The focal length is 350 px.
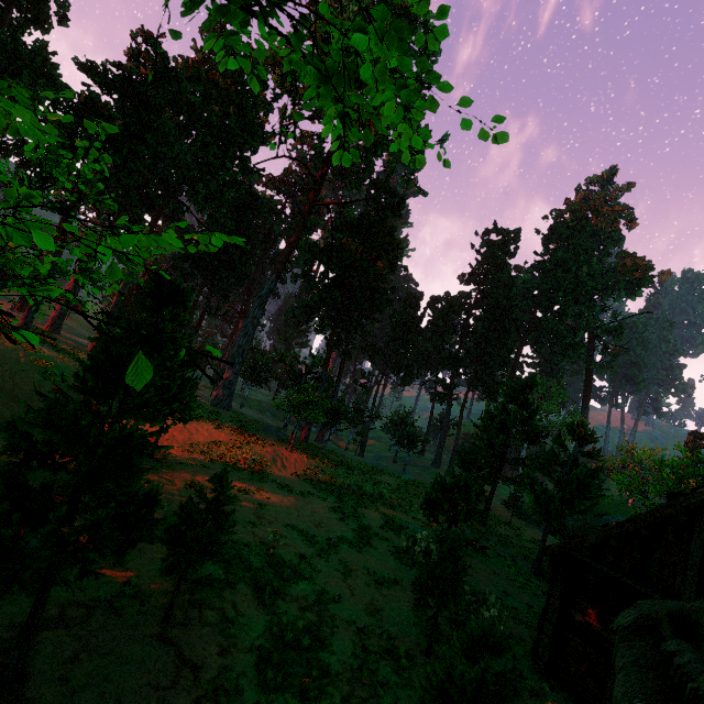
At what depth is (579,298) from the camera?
48.5m

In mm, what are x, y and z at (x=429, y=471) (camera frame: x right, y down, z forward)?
(9900, 15237, 44938)

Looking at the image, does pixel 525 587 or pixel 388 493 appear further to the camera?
pixel 388 493

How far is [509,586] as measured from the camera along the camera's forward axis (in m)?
17.7

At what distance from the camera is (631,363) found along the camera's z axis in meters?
72.9

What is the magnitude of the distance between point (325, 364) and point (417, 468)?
20880 millimetres

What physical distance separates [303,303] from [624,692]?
30.1 metres

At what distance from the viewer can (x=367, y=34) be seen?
3.70m

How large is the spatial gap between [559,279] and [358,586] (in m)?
45.9

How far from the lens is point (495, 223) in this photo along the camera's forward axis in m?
53.2

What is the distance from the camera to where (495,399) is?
46094 mm

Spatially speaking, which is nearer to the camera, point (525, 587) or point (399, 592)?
point (399, 592)

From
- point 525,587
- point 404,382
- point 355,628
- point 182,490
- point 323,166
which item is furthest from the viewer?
point 404,382

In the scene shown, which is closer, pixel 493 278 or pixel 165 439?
pixel 165 439

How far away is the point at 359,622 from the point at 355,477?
16568 millimetres

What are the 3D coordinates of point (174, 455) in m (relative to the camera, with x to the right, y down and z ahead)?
(-10.29, 6.02, 20.39)

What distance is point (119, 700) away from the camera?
645cm

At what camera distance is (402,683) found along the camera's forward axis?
29.3ft

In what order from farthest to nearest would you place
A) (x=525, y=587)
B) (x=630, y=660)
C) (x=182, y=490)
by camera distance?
(x=525, y=587)
(x=182, y=490)
(x=630, y=660)

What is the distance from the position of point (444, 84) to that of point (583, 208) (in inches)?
2358

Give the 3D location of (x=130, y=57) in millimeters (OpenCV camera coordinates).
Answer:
(-16323, -21669, 25922)

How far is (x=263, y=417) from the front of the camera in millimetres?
45469

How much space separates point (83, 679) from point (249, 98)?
46.8 metres
